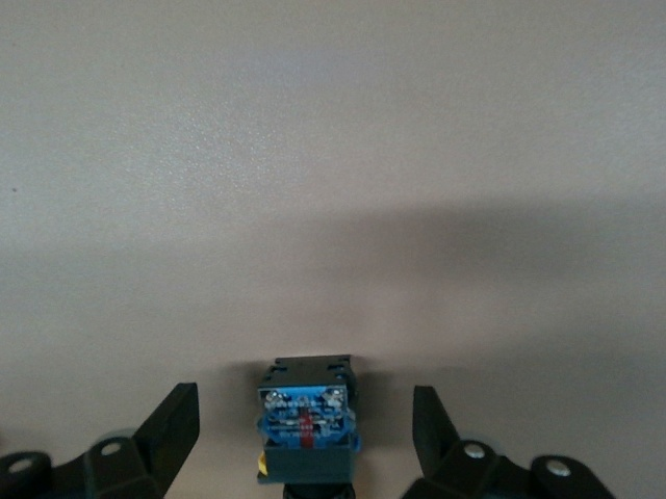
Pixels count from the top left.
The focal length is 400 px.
Work out how far the gripper fingertips are from the yellow-capped button located at [306, 422]. I need it in centimetres.
2.1 centimetres
